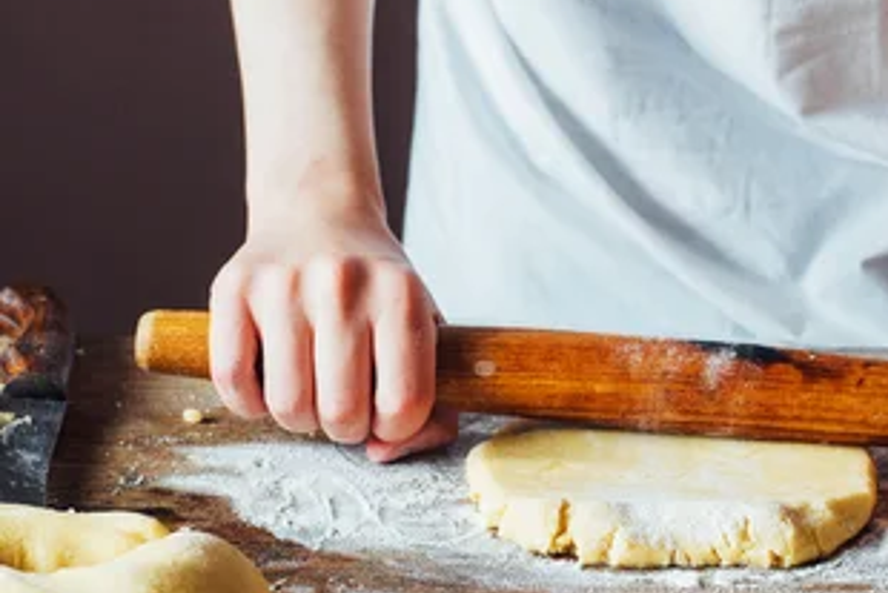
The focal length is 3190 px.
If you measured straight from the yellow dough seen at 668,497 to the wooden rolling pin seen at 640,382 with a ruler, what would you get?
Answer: 6 cm
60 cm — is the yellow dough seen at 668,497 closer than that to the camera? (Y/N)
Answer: N
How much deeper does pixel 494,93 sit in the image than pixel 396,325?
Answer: 23 cm
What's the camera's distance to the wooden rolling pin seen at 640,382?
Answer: 130 cm
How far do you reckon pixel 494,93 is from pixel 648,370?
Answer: 25 cm
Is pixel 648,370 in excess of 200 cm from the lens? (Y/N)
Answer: N
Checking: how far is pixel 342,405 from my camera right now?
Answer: 127 cm
